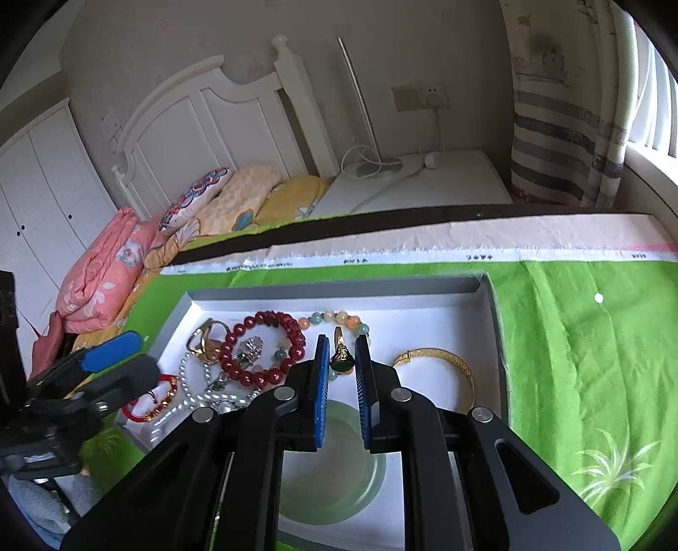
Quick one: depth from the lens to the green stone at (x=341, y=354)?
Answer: about 124 mm
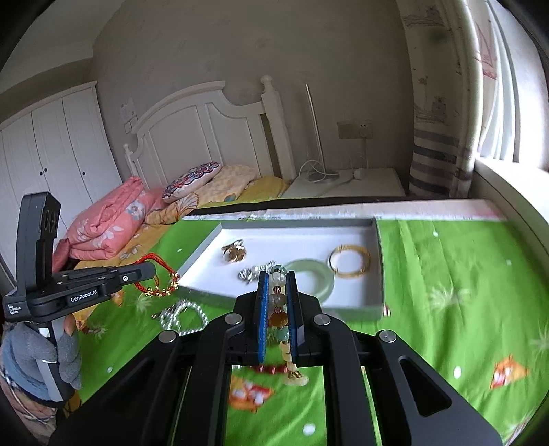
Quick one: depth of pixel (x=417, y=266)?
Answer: about 235 mm
